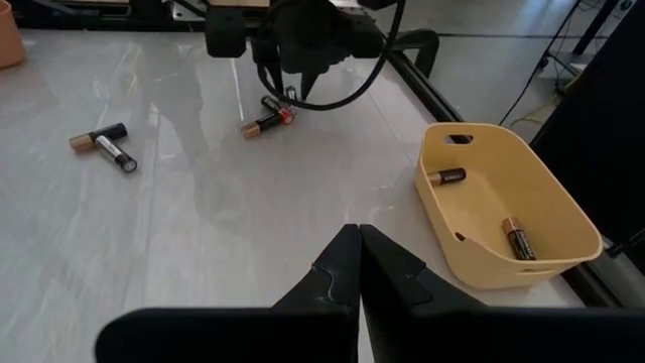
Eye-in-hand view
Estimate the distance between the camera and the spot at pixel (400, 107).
Approx. 443 millimetres.
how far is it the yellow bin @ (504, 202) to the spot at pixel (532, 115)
Approx. 2124 millimetres.
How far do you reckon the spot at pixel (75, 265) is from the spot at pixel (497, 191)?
Approx. 378 millimetres.
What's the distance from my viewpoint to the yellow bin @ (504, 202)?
Approx. 327 millimetres.
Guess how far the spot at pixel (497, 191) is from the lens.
Approx. 336 millimetres.
